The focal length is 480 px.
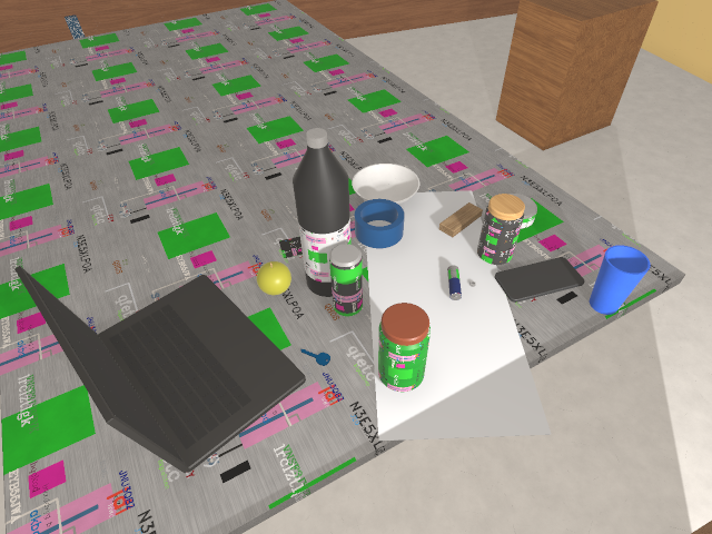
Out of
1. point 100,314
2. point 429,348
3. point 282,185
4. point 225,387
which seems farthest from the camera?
point 282,185

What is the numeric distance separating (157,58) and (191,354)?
130.8 cm

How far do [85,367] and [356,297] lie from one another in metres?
0.415

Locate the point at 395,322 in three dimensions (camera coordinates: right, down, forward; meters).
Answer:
(0.055, 0.077, 0.672)

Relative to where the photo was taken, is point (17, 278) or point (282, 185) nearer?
point (17, 278)

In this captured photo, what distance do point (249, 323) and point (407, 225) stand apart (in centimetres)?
39.7

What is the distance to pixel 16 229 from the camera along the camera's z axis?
1043 mm

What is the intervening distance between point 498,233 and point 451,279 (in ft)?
0.396

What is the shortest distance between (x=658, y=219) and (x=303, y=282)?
174.3 cm

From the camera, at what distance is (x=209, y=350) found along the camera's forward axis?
0.796m

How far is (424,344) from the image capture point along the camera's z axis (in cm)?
67.0

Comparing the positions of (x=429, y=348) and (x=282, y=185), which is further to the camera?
(x=282, y=185)

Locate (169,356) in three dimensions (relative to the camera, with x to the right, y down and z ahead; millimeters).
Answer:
(-305, 147, 789)

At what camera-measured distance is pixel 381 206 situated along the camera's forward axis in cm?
101.1

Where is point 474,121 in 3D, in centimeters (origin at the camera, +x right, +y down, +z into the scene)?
(63.6, -78.0, 258.4)

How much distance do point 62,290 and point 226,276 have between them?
0.307 metres

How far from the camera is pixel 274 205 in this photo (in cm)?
108.4

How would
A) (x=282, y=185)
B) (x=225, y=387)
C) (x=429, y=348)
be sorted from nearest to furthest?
(x=225, y=387) → (x=429, y=348) → (x=282, y=185)

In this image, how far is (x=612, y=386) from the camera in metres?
1.459

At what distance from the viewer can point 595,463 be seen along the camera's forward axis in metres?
1.299

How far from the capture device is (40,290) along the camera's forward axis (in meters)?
0.669

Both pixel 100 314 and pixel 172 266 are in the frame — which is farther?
pixel 172 266

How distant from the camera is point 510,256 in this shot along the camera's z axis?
0.923m
